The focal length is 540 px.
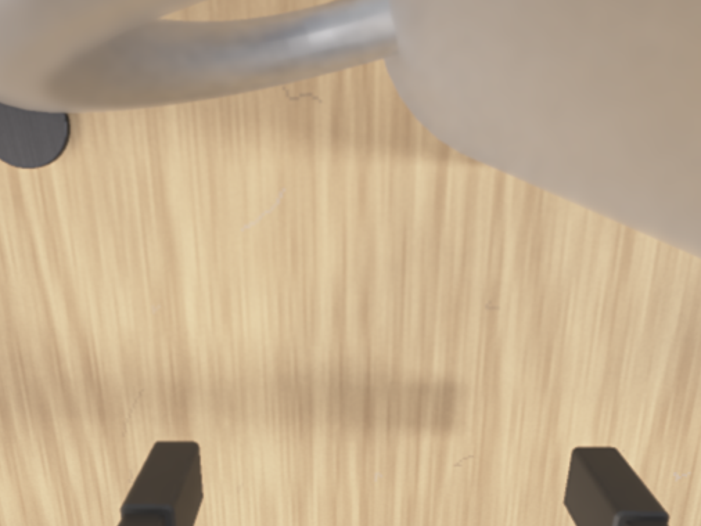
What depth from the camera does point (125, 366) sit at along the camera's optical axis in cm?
12.7

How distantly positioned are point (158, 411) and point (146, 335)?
20 millimetres

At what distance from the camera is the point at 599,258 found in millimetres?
120

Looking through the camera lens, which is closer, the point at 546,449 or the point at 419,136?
the point at 419,136

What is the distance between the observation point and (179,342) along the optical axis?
0.12 meters

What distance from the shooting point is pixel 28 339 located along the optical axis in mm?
125

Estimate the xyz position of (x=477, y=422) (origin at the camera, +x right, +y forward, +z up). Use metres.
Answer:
(0.031, 0.132, -0.039)

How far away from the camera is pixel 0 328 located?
124 millimetres

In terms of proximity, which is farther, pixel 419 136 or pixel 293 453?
pixel 293 453

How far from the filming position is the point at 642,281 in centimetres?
12.2

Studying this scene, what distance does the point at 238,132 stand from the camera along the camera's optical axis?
0.11 metres

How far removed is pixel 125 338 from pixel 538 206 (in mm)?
98

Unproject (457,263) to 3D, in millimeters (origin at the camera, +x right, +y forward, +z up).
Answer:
(24, 120, 0)

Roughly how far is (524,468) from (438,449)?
0.072 feet

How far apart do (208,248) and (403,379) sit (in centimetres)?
5.5

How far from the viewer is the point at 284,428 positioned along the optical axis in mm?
132

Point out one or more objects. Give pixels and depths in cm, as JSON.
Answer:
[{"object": "coin", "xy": [22, 133], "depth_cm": 11.0}, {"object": "mug", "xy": [475, 20], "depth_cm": 3.6}]
